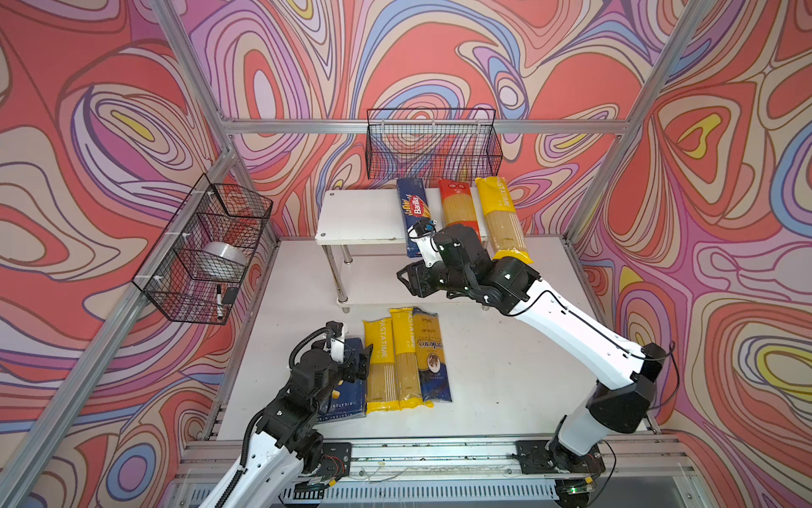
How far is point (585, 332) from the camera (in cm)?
44.6
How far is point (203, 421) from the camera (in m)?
0.835
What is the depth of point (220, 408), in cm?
84.3
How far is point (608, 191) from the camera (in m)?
1.054
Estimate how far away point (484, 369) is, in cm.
89.5
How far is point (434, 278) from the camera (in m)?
0.594
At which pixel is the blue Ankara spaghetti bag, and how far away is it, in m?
(434, 385), 0.839 m
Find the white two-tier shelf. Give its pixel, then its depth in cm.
(348, 219), 78.8 cm
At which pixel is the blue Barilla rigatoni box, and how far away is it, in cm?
(347, 398), 77.7 cm
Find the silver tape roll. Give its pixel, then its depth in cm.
(233, 253), 75.0 cm
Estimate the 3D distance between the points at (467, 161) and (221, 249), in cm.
78.2
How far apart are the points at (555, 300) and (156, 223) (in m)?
0.814
